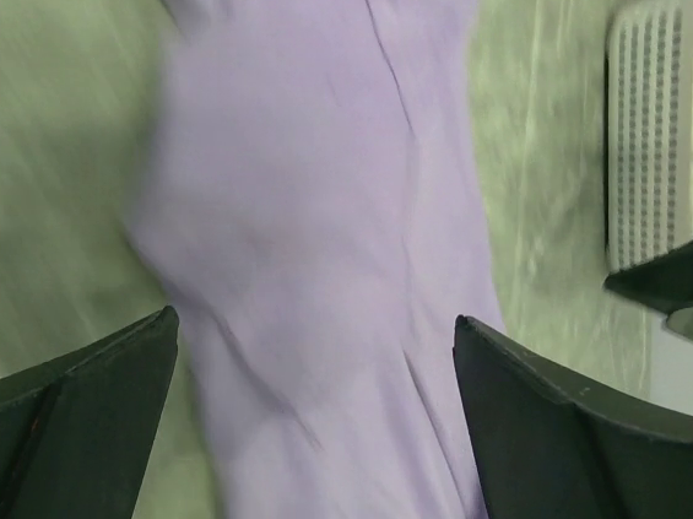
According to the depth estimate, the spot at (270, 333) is 23.7 centimetres from the camera.
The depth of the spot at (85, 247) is 17.6 centimetres.
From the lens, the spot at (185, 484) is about 20.9 centimetres away.
